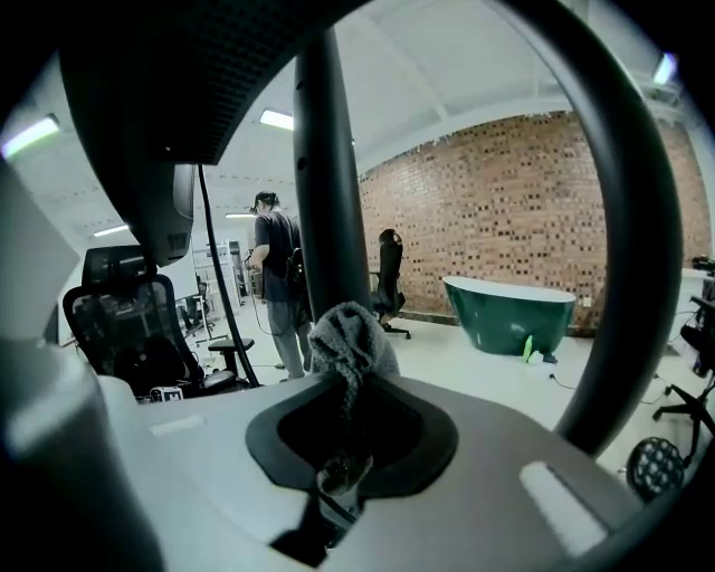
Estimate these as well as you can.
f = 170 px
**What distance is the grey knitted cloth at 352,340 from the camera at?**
9.6 centimetres.

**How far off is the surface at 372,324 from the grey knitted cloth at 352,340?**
1.6 centimetres.

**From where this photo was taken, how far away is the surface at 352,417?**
8.5 centimetres.

